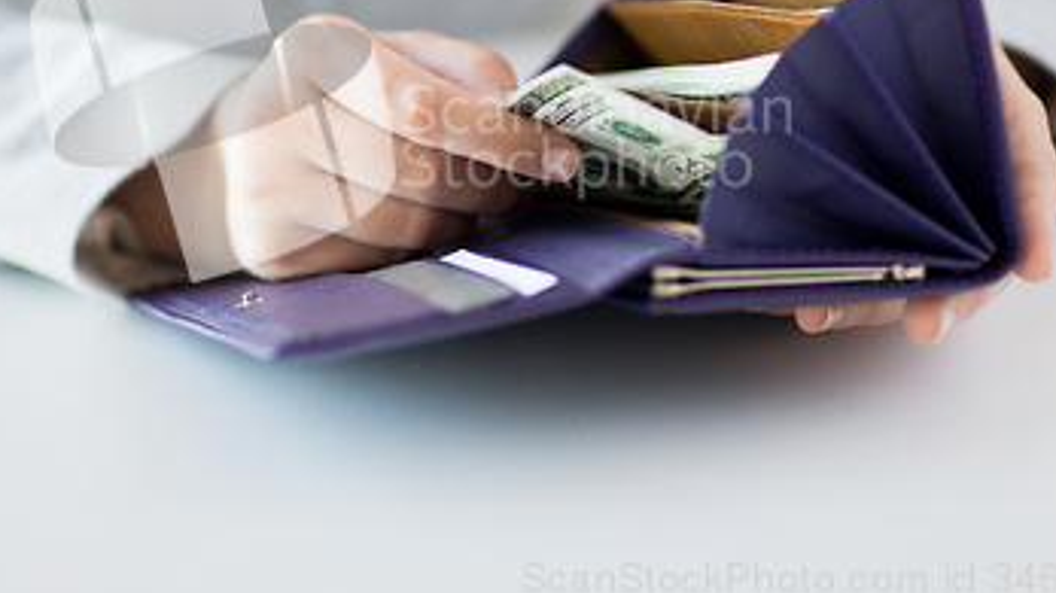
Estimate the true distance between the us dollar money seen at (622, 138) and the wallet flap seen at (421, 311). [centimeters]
Approximately 8.9 cm

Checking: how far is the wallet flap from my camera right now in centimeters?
Approximately 39.6 cm

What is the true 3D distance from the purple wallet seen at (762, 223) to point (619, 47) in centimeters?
Approximately 18.0 cm

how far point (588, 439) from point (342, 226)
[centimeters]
Approximately 10.7 cm

